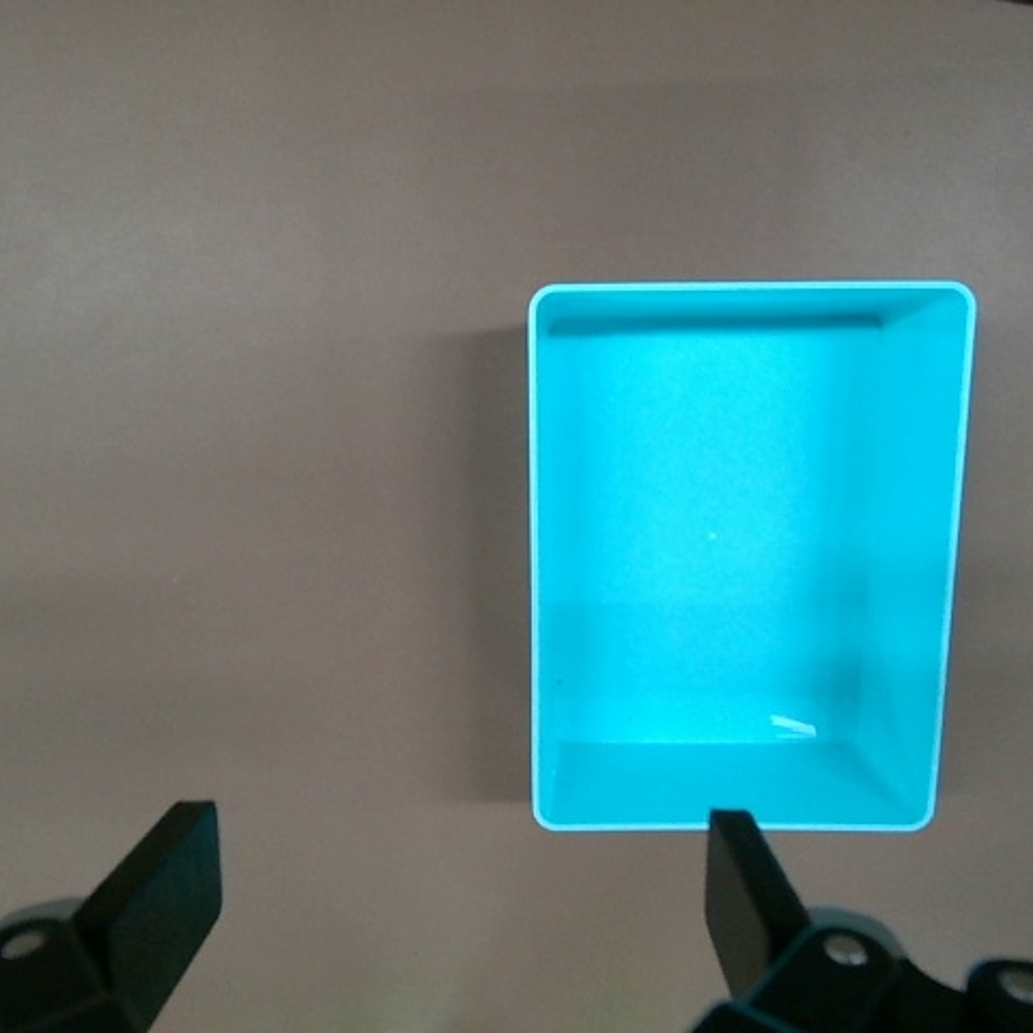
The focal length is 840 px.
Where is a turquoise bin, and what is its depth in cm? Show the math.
Location: (747, 446)
Opposite edges: (532, 556), (954, 556)
Size in the image = 954 - 532 = 422 px
Physical size ~ 25.6 cm
Depth = focal length * physical size / size in the image = 840 * 25.6 / 422 = 51.0 cm
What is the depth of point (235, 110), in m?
0.529
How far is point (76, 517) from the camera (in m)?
0.576
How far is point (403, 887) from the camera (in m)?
0.613
